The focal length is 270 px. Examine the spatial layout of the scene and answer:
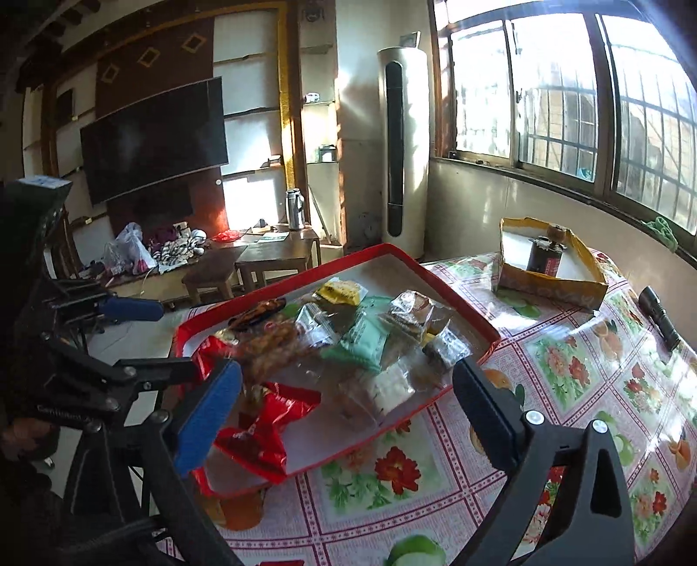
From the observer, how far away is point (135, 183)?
4.673ft

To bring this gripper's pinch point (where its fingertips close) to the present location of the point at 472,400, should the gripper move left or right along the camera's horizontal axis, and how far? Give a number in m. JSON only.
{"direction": "right", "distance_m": 0.045}

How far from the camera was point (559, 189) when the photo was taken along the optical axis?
0.956 meters

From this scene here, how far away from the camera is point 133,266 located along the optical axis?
1.472 metres

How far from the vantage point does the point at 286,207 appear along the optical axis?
1.838 meters

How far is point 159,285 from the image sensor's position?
5.057ft

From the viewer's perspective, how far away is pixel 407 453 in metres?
0.183

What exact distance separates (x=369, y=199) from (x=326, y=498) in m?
2.190

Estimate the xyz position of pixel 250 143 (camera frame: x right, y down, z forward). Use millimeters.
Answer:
(-710, -1066, 1702)

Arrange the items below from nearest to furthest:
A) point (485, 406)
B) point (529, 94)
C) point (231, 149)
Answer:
point (485, 406) → point (529, 94) → point (231, 149)

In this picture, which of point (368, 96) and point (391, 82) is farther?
point (368, 96)

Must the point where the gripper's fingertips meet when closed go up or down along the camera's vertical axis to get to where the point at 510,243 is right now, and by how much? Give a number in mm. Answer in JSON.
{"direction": "up", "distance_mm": 128}

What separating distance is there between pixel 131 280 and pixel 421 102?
238.6cm

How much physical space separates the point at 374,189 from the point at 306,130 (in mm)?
735

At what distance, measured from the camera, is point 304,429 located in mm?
196

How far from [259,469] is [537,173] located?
1759 mm

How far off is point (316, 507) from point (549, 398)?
0.808 ft

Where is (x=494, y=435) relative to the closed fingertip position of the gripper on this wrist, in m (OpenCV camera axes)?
(0.046, 0.010, -0.063)

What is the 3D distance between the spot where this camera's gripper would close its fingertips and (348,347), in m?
0.080

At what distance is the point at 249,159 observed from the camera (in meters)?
1.762

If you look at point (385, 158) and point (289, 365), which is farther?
point (385, 158)

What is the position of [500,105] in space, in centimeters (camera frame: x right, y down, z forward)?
(102.2, -120.2, 124.3)

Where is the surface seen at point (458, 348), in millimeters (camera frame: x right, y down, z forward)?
(97, 52, 212)

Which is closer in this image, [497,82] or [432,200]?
[497,82]

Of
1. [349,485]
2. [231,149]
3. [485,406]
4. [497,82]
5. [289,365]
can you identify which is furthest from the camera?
[231,149]

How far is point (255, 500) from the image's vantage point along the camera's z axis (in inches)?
6.06

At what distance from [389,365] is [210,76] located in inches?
83.63
